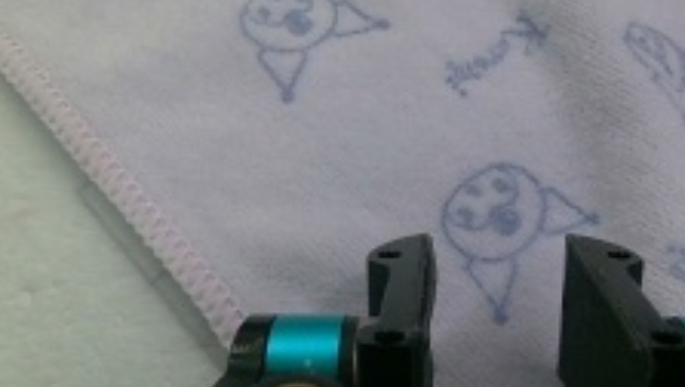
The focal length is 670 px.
How far apart are the surface at (x=216, y=81) and the surface at (x=271, y=161) in real space, point to point? Reply in plain English.
Roughly 2.2 centimeters.

depth from camera for the surface at (x=271, y=161)
Reply in plain English.
It's about 11.5 centimeters away.

I'm checking: the surface at (x=115, y=93) further than 8 centimeters from the camera? (Y/N)
Y

I want to know how far the surface at (x=81, y=100) is from the camera. Reply in plain English.
I'd say 13.9 centimeters.

which one is more distant the surface at (x=674, y=366) or the surface at (x=25, y=100)
Reply in plain English.
The surface at (x=25, y=100), it's more distant.

From the camera, how far is the surface at (x=216, y=81)? Reply in plain English.
I'd estimate 12.7 centimeters.

Can you tell how far the surface at (x=385, y=137) is from the camera? Reply in plain English.
Maybe 12.0 centimeters.

Using depth, how far is the surface at (x=385, y=137) from the surface at (x=674, y=366)? Reply in plain English.
That's roughly 6.7 centimeters.

